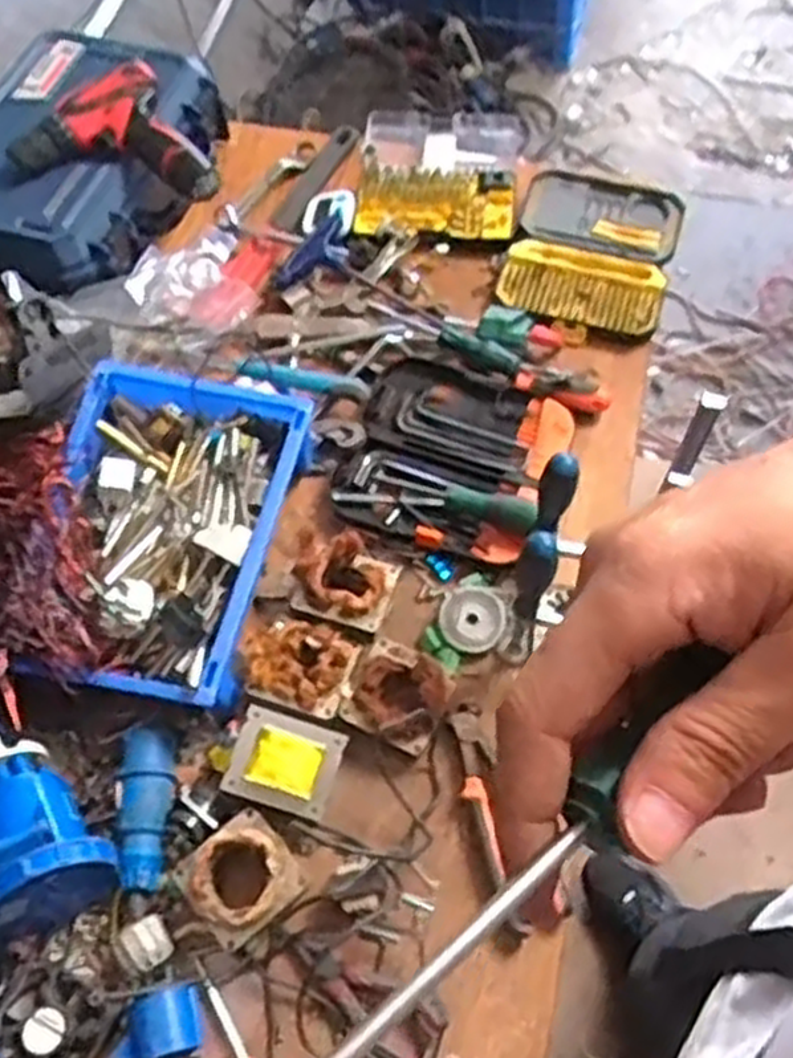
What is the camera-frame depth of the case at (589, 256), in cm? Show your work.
Edges: (505, 250), (666, 294)
Physical span across the line of sight ≈ 19.8 cm
Span in pixels = √((666 - 505)² + (294 - 250)²) = 167 px
Focal length ≈ 980 px
Depth = focal length × physical span / span in pixels = 980 × 19.8 / 167 = 116.2 cm
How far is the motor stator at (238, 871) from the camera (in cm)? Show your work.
Edges: (175, 936), (285, 841)
Physical span across the line of sight ≈ 11.6 cm
Span in pixels = √((285 - 175)² + (936 - 841)²) = 145 px
Depth = focal length × physical span / span in pixels = 980 × 11.6 / 145 = 78.4 cm
